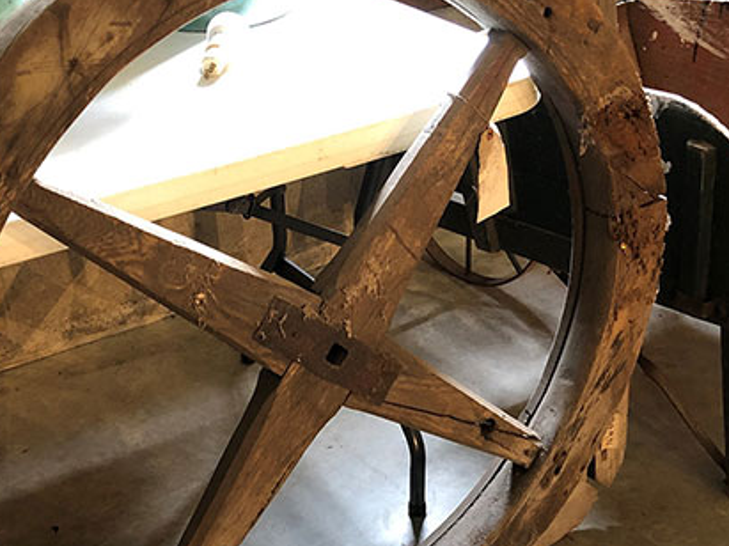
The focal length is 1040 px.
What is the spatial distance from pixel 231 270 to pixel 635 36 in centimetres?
129

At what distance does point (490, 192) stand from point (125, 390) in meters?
1.09

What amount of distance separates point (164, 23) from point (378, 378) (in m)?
0.48

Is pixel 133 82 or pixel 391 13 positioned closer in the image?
pixel 133 82

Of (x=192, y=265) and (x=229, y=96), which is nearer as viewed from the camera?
(x=192, y=265)

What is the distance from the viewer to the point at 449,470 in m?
1.94

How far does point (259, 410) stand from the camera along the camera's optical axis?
1163mm

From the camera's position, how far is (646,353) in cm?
225

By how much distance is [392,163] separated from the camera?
6.34 feet

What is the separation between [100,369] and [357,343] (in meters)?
1.27

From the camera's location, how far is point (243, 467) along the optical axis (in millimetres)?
1161

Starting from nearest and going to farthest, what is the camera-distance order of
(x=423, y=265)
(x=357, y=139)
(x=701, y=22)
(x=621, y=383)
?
(x=357, y=139)
(x=621, y=383)
(x=701, y=22)
(x=423, y=265)

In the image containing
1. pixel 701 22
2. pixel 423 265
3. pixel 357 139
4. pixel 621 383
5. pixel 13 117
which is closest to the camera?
pixel 13 117

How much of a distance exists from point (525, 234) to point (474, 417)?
612mm

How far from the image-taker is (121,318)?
2446mm

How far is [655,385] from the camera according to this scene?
2.01 metres

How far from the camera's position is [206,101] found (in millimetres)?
1328

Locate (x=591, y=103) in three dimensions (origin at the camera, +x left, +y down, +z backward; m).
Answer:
(-0.28, -0.21, -1.29)

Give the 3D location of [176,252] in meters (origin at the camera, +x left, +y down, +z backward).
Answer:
(0.19, -0.02, -1.04)

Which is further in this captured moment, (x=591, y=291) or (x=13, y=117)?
(x=591, y=291)

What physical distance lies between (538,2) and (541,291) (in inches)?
54.7

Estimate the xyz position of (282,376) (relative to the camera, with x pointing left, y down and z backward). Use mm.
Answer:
(91, 117, -1154)

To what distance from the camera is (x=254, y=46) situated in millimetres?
1542
